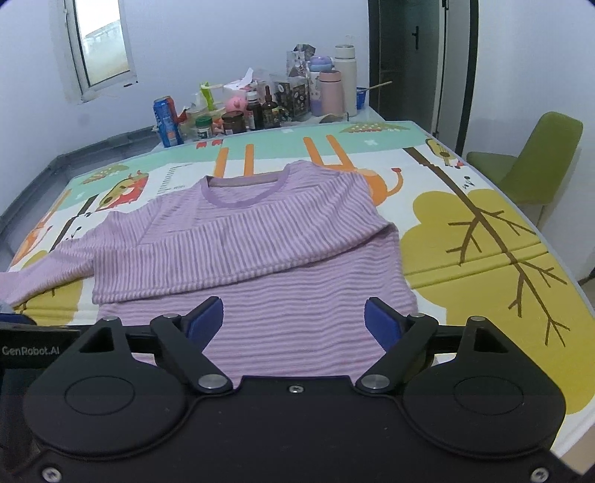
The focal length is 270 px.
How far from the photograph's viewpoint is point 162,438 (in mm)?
34

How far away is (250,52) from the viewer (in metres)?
1.22

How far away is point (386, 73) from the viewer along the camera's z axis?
2.72m

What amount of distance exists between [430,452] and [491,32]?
2.02 metres

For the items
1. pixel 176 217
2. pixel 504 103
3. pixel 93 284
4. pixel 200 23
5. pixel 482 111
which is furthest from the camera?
pixel 482 111

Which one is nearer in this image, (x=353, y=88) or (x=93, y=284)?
(x=93, y=284)

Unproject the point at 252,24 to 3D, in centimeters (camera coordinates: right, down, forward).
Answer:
(-21.5, -105.4, 111.5)

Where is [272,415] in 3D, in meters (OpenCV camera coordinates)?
(-0.004, 0.034, 0.044)

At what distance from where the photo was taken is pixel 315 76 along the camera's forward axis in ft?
2.54

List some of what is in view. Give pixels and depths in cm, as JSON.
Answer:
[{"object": "play mat", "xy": [483, 238], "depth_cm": 36.4}]

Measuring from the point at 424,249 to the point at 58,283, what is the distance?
0.59 metres

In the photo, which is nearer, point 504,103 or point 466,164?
point 466,164

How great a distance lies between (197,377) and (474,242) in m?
0.42

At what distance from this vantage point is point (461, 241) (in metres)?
0.36

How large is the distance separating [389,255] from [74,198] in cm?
83.8

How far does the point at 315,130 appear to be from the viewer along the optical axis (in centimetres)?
74.5

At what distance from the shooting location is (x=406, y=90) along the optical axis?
230.7 cm

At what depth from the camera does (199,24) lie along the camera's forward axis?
3.546ft
